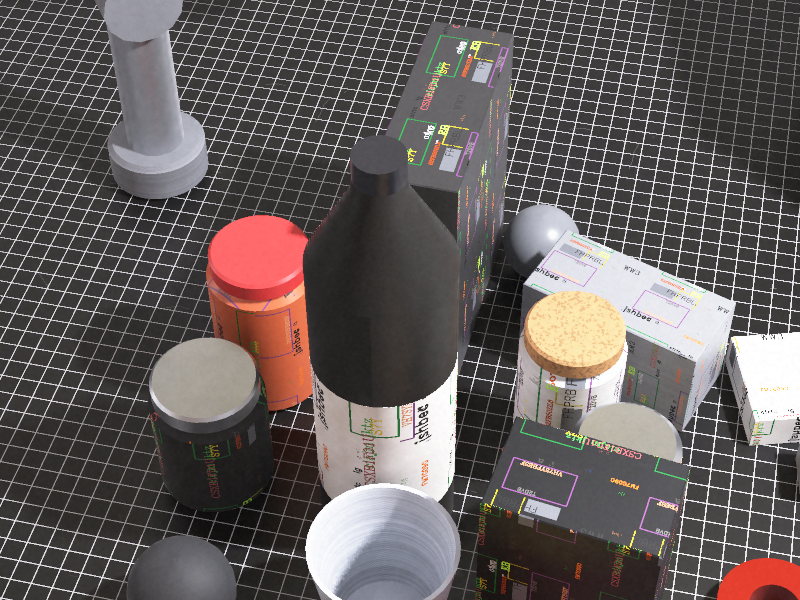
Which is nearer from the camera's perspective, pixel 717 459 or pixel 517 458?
pixel 517 458

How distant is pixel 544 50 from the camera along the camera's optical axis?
136.3 centimetres

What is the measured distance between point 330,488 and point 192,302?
23.8 cm

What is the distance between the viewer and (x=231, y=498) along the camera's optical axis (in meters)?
1.03

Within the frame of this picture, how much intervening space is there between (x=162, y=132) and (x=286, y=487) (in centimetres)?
31.6

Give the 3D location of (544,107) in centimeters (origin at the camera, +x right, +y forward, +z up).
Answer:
(12.0, 131.2, 16.0)

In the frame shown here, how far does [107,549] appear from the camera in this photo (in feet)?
3.36

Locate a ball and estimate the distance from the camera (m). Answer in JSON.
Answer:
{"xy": [534, 236], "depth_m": 1.140}

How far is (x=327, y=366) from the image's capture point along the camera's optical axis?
0.90 meters

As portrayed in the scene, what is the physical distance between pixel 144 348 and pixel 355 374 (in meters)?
0.30

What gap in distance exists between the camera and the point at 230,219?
1.23 meters

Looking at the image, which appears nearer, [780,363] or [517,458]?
[517,458]

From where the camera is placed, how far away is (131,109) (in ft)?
3.92

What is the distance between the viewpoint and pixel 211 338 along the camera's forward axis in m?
1.01

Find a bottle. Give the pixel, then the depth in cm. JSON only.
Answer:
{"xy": [383, 332], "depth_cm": 85.5}

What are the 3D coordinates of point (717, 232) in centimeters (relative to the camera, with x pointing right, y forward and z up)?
(24.4, 121.3, 5.2)

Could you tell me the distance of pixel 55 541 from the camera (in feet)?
3.37

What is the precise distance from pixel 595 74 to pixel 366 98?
197 millimetres

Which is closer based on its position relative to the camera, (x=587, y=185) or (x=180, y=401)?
(x=180, y=401)
